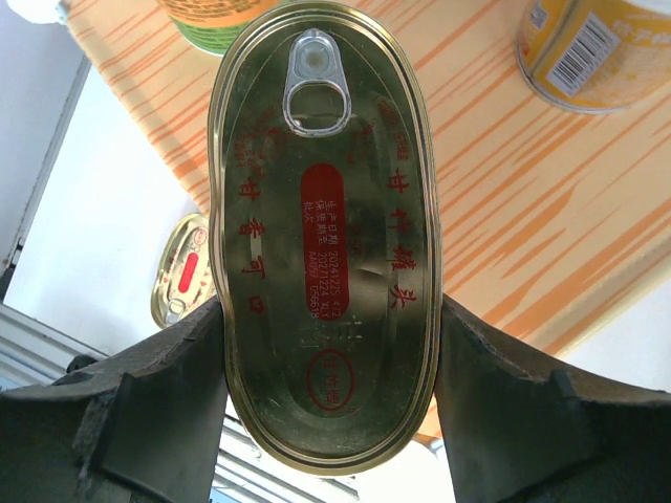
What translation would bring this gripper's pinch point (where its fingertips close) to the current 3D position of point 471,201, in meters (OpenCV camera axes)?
(0.059, -0.038, 0.027)

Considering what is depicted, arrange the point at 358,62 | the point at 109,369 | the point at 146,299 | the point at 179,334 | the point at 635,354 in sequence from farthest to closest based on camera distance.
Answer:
the point at 146,299 → the point at 635,354 → the point at 358,62 → the point at 179,334 → the point at 109,369

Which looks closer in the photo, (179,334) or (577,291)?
(179,334)

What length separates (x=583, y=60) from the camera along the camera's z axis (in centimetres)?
14.8

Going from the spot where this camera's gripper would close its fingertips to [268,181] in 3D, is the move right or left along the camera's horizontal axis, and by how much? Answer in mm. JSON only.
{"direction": "left", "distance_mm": 19}

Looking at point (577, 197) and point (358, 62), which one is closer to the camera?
point (358, 62)

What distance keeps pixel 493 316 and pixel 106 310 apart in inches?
21.08

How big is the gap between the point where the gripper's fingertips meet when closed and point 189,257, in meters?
0.38

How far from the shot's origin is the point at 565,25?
0.473 feet

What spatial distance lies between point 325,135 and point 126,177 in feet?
1.71

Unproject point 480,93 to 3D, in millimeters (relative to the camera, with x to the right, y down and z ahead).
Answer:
(64, -71, 182)

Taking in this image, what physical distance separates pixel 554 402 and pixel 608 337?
47.8 cm

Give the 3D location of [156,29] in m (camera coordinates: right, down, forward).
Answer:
(-0.093, -0.113, 0.207)

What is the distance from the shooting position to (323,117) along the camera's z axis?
0.12 m

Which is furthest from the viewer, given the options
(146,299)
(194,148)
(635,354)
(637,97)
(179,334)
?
(146,299)

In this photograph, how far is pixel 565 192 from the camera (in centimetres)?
17.1

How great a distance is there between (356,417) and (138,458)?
0.227ft

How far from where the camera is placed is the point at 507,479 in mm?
77

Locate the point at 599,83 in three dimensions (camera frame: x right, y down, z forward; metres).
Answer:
(0.096, -0.062, 0.150)

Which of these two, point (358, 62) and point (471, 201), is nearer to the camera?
point (358, 62)

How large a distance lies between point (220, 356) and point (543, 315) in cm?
12.8

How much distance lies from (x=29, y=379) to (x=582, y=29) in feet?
2.33

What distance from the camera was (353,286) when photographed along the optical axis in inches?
4.82

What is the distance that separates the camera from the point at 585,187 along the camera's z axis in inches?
6.70

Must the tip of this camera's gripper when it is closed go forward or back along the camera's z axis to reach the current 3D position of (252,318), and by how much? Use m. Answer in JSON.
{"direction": "back", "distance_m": 0.025}

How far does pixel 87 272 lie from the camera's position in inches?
21.83

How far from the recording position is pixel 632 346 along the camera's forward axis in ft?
1.47
